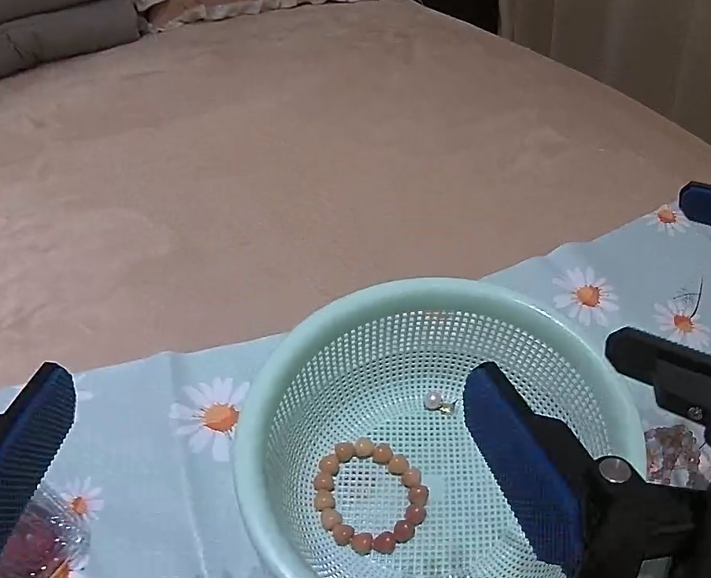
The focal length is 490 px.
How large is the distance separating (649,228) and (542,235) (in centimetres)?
13.2

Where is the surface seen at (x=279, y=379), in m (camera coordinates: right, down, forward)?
(-0.038, 0.047, 0.244)

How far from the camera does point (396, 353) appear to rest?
312 mm

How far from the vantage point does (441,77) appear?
0.725 m

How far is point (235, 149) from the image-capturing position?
55.7 centimetres

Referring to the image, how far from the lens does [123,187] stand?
498 mm

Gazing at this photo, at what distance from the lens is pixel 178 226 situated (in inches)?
17.52

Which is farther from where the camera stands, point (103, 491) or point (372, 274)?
point (372, 274)

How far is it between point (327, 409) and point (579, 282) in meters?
0.242

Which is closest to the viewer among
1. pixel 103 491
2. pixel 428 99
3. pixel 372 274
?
pixel 103 491

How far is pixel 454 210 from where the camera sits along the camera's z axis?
18.39 inches

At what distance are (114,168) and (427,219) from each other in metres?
0.376

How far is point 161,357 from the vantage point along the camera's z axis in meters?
0.324

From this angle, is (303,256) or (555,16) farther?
(555,16)

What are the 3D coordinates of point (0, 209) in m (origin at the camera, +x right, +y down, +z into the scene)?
(-0.431, -0.089, 0.474)

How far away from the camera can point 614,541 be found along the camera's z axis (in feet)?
0.201

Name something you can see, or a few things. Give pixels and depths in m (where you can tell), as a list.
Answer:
- bead bracelet [369,495]
- mint basket [268,394]: 0.236 m

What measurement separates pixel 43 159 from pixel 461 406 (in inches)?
23.88
